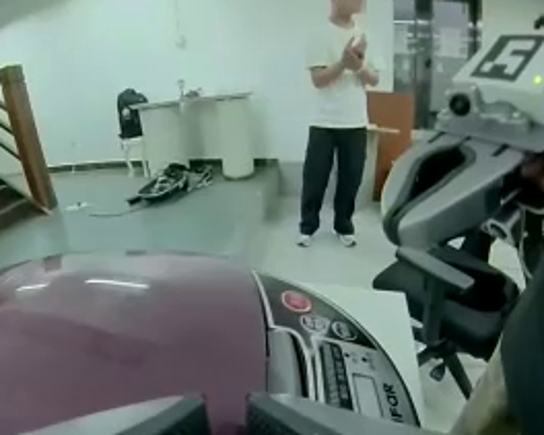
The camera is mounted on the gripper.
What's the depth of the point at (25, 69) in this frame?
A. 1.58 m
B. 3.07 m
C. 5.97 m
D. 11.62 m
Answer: B
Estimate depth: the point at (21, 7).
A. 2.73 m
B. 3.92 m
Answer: A
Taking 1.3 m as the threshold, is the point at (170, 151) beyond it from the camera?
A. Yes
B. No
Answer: A
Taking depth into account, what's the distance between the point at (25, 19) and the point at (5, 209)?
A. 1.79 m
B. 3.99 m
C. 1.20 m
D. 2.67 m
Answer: D
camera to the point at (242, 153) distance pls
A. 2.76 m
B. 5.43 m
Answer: A
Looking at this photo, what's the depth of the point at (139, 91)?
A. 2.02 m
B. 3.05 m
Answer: B
